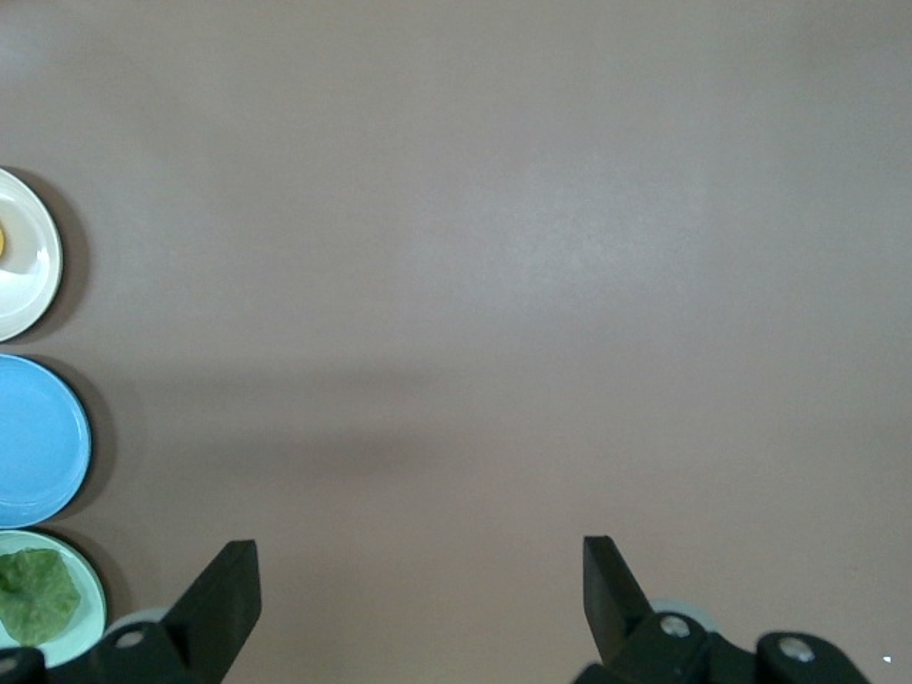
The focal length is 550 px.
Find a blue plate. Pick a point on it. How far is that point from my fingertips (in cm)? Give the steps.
Where the fingertips would meet: pixel (423, 545), depth ~ 16.4 cm
Blue plate: pixel (46, 438), depth ~ 62.2 cm
Ahead = object depth - fingertip depth = 62.2 - 16.4 = 45.8 cm
Right of the fingertips ~ -46.0 cm
Down from the fingertips ~ 4.7 cm
Straight-line distance = sqrt(ahead**2 + right**2 + down**2) = sqrt(45.8**2 + (-46.0)**2 + 4.7**2) = 65.1 cm
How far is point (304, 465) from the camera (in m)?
0.63
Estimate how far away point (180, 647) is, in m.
0.11
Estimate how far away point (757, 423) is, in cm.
61.3
